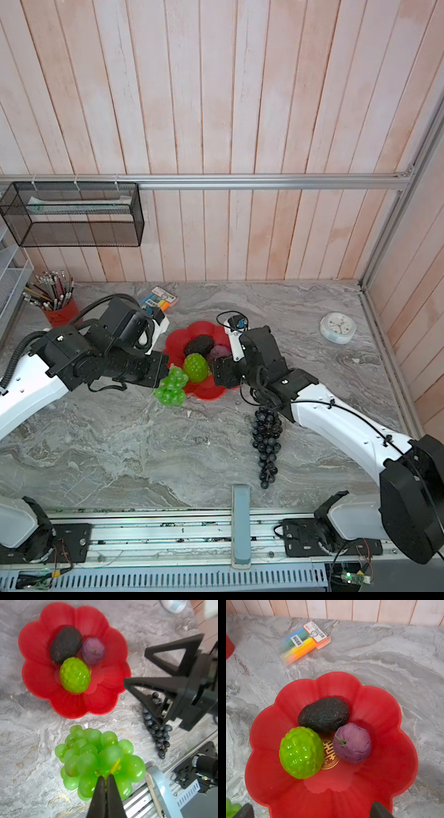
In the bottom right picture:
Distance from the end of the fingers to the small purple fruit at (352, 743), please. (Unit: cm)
14.0 centimetres.
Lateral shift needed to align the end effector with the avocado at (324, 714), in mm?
18 millimetres to the right.
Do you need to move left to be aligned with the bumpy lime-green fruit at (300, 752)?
Yes.
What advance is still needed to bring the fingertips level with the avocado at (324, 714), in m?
0.170 metres.
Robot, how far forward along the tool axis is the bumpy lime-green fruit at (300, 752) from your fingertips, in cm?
11.4 centimetres.
